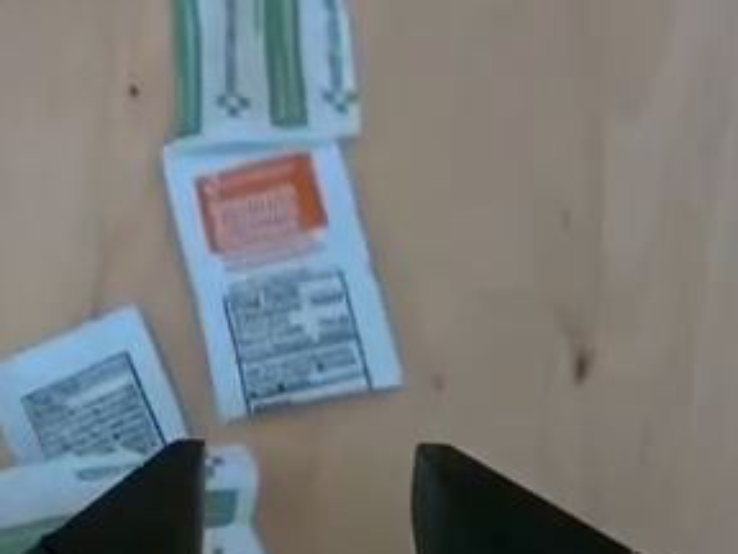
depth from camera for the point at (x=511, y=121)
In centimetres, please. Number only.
15.9
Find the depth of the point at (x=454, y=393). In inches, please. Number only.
5.9
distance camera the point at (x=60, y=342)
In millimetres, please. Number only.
143
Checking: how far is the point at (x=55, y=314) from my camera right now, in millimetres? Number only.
144
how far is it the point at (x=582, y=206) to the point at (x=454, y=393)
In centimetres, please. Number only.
4.0
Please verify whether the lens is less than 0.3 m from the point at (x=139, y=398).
yes
